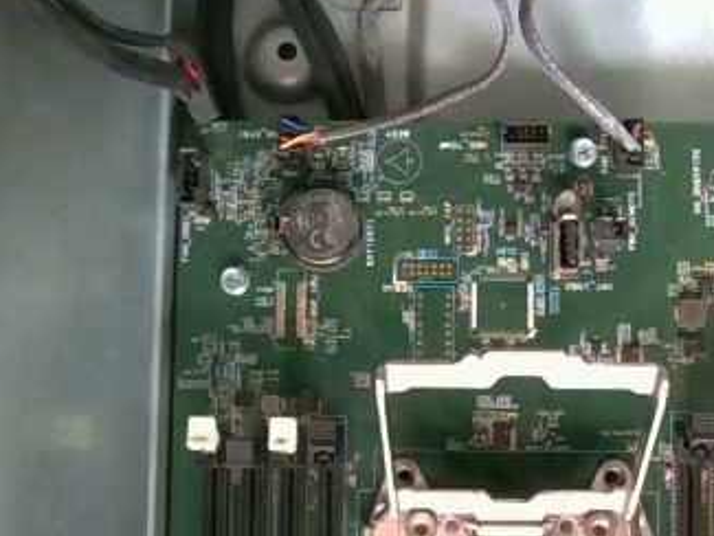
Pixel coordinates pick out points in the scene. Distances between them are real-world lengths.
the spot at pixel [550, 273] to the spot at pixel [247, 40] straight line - 11 centimeters
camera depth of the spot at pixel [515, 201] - 23 centimeters
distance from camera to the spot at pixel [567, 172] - 23 centimeters
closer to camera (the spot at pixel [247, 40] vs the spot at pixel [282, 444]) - The spot at pixel [282, 444]
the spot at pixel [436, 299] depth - 23 centimeters
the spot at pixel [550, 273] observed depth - 23 centimeters
